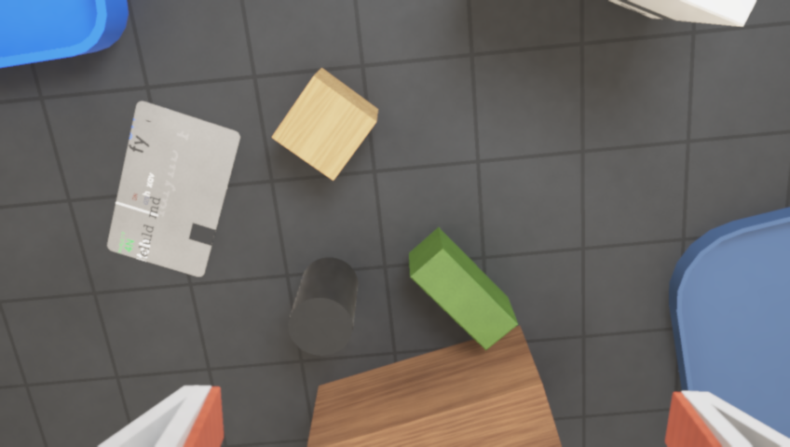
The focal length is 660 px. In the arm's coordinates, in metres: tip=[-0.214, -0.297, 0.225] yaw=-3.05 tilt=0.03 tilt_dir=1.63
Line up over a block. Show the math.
Block: pixel (326, 124)
Going straight down, the gripper lands at: (410, 132)
Offset right in the picture: about -0.040 m
Offset up in the picture: about 0.010 m
Picture right, in the arm's axes = (cos(yaw), sin(yaw)) = (cos(-3.05), sin(-3.05)) = (-0.996, -0.091)
Picture up, in the arm's axes = (-sin(yaw), cos(yaw)) = (0.091, -0.996)
Move = offset right * picture right + offset up * picture up = -0.040 * (-0.996, -0.091) + 0.010 * (0.091, -0.996) = (0.041, -0.006) m
Goal = tip + move = (-0.214, -0.297) + (0.041, -0.006) = (-0.173, -0.303) m
Length of the move = sqrt(0.041^2 + (-0.006)^2) = 0.041 m
Lined up already (within 0.02 m)? 0.041 >= 0.02, so no
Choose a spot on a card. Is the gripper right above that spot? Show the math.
Card: pixel (171, 188)
Going straight down, the gripper lands at: (410, 132)
Offset right in the picture: about -0.126 m
Offset up in the picture: about -0.033 m
Picture right, in the arm's axes = (cos(yaw), sin(yaw)) = (cos(-3.05), sin(-3.05)) = (-0.996, -0.091)
Picture up, in the arm's axes = (-sin(yaw), cos(yaw)) = (0.091, -0.996)
Move = offset right * picture right + offset up * picture up = -0.126 * (-0.996, -0.091) + (-0.033) * (0.091, -0.996) = (0.122, 0.044) m
Goal = tip + move = (-0.214, -0.297) + (0.122, 0.044) = (-0.092, -0.253) m
Length of the move = sqrt(0.122^2 + 0.044^2) = 0.130 m
Lined up (within 0.02 m)? 0.130 >= 0.02, so no
